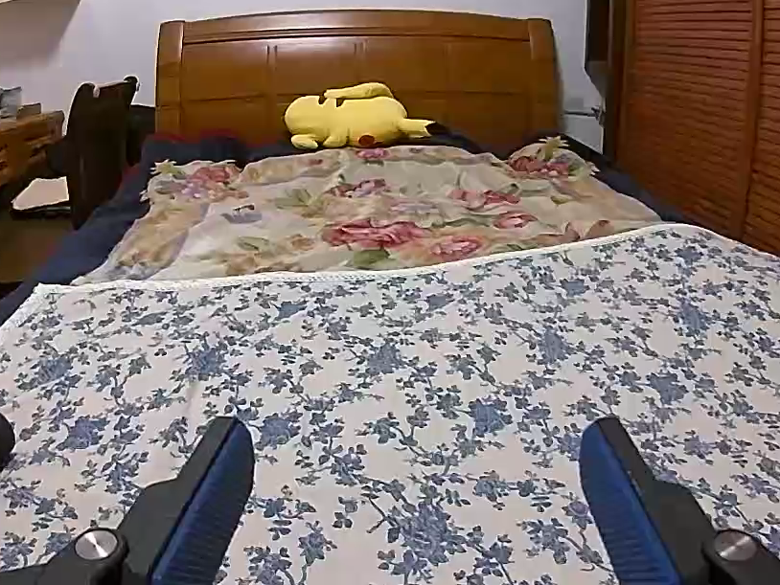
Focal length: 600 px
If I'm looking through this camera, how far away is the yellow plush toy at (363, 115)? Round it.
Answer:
It's 179 cm away.
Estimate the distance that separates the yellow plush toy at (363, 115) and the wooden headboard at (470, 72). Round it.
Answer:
45 cm or so.
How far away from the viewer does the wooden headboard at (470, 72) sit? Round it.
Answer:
The wooden headboard at (470, 72) sits about 198 cm away.
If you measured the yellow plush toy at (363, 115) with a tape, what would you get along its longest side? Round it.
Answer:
Somewhere around 37 cm.
